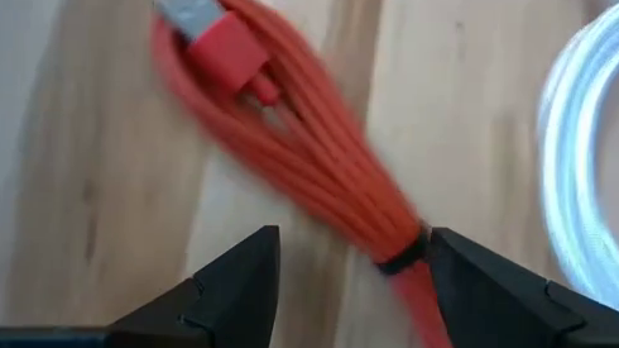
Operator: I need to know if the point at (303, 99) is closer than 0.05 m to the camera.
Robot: No
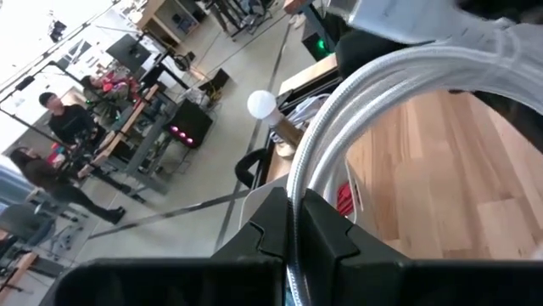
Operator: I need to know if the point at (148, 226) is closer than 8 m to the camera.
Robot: Yes
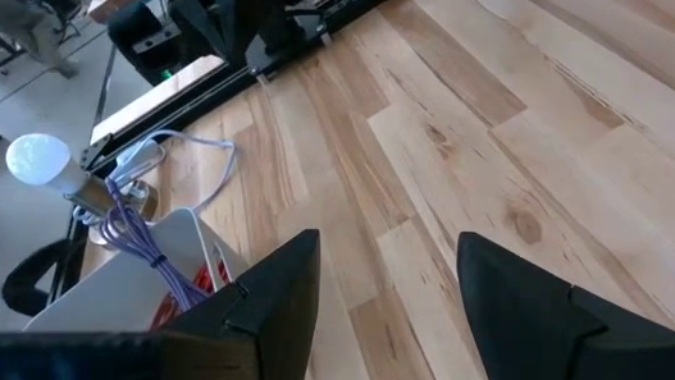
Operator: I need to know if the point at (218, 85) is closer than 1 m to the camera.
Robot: Yes
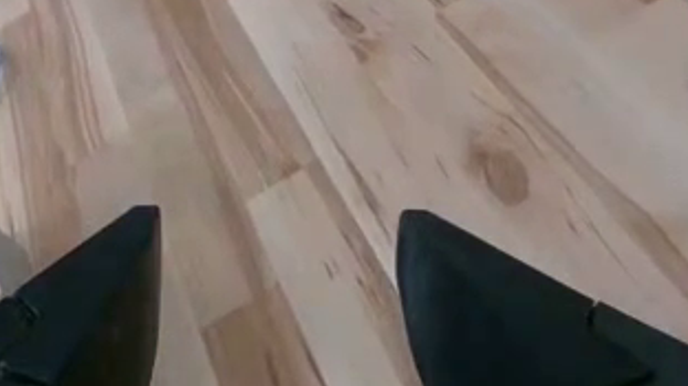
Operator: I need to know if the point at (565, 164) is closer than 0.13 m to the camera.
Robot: No
